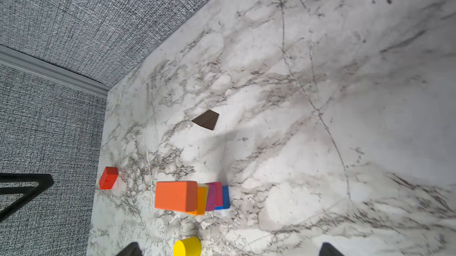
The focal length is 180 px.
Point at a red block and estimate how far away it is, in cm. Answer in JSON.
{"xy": [110, 174], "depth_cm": 52.0}
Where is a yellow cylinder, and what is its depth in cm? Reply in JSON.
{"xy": [188, 247], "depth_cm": 26.7}
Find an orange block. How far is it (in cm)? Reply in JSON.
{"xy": [175, 194], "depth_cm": 19.4}
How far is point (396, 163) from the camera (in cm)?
15.5
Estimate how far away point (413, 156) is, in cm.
14.9
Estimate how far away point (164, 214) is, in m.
0.358
